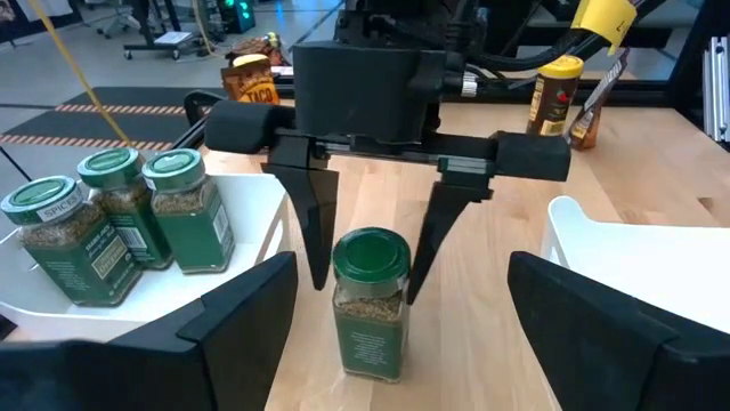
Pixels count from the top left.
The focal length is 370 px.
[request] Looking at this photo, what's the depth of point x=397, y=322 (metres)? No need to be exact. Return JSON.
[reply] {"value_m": 0.21}
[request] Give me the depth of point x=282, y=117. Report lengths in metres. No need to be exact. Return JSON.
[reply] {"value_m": 0.20}
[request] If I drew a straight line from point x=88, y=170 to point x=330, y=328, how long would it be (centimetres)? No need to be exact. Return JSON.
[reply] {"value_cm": 22}
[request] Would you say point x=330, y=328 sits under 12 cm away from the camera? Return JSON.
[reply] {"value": false}
